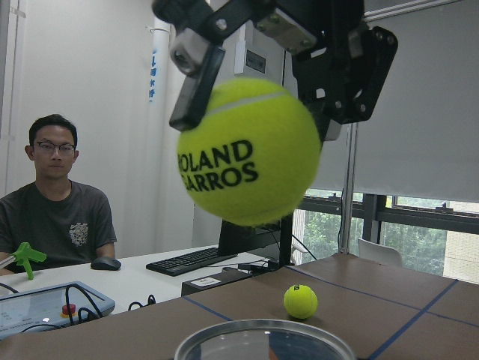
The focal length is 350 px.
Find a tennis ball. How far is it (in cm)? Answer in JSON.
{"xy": [248, 161], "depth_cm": 13.7}
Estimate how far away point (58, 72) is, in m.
2.261
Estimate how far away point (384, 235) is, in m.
2.756
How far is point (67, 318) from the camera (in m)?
0.784
